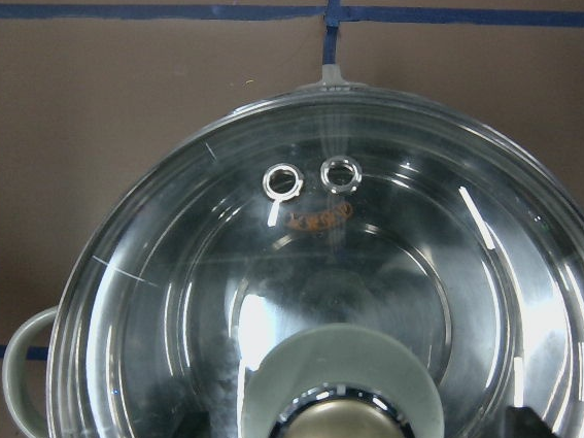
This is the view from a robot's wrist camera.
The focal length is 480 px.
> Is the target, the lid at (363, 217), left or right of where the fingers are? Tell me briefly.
With the gripper as reference, the lid at (363, 217) sits to the right.
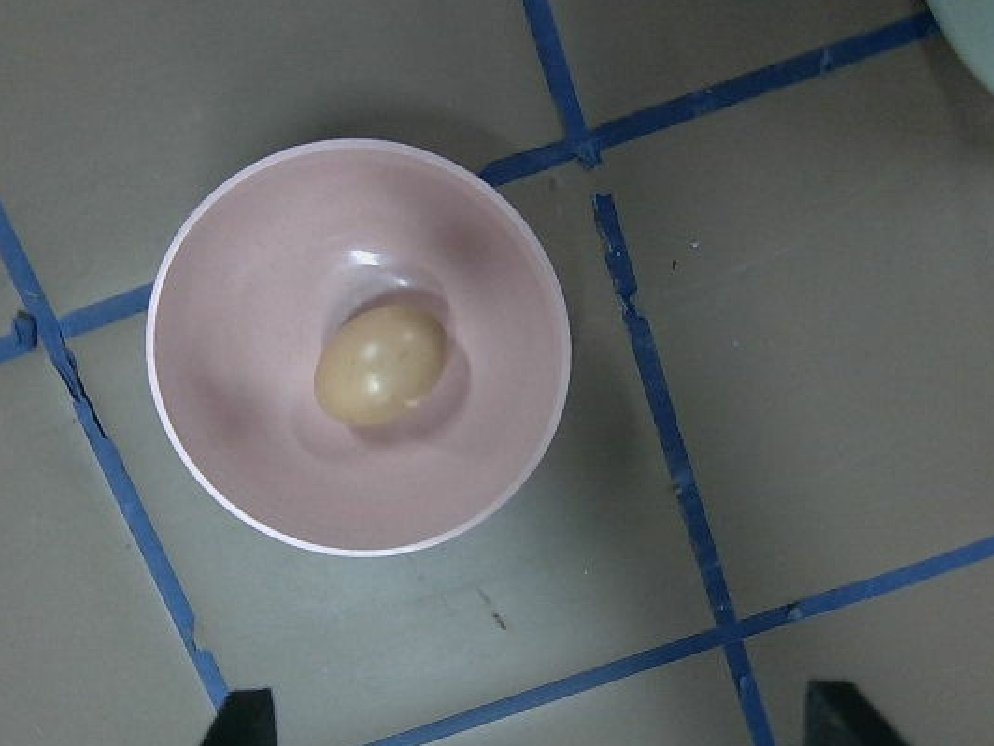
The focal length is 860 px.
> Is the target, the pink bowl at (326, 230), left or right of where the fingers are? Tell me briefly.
With the gripper as reference, the pink bowl at (326, 230) sits to the left.
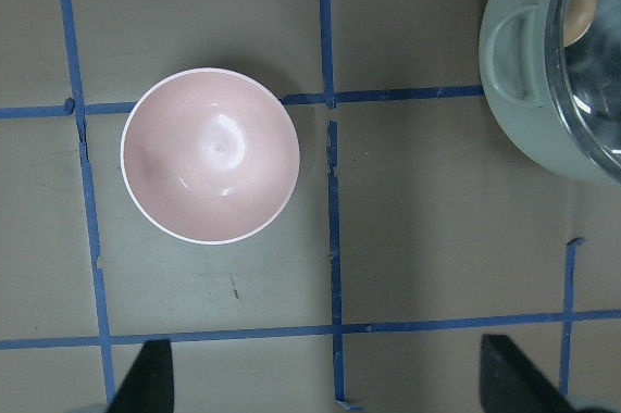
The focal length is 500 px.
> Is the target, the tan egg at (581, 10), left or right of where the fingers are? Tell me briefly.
With the gripper as reference, the tan egg at (581, 10) sits to the right.
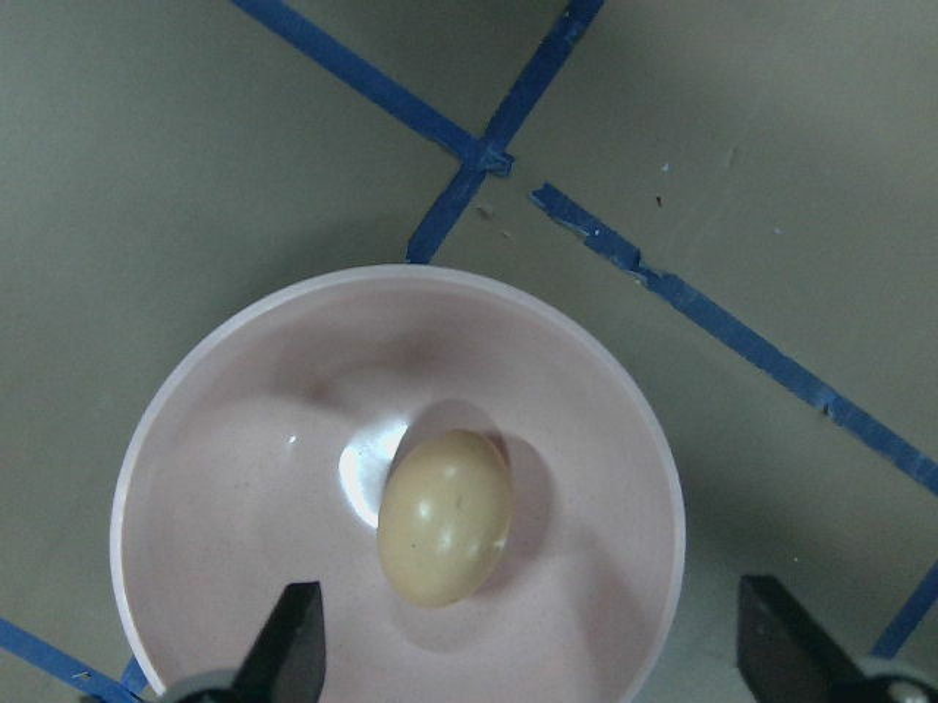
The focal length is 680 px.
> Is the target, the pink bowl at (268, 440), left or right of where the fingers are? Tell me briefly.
With the gripper as reference, the pink bowl at (268, 440) sits to the left.
